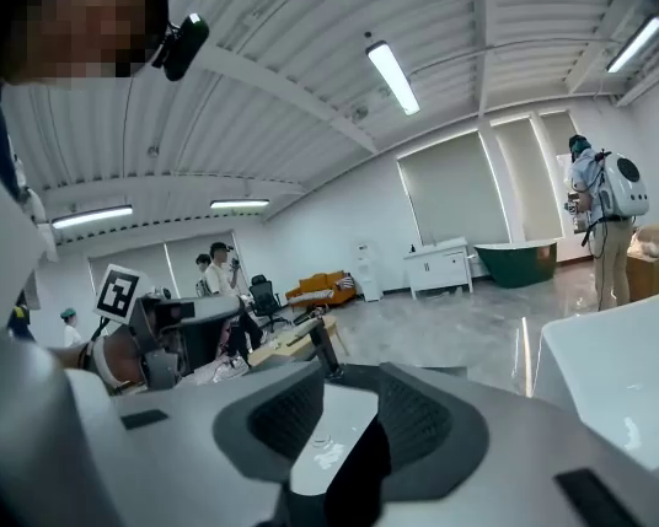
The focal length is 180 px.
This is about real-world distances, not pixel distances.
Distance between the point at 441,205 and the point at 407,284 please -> They're about 1.64 meters apart.
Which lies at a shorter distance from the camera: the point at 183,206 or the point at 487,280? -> Looks like the point at 487,280.
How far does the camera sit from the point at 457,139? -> The depth is 2.44 meters.
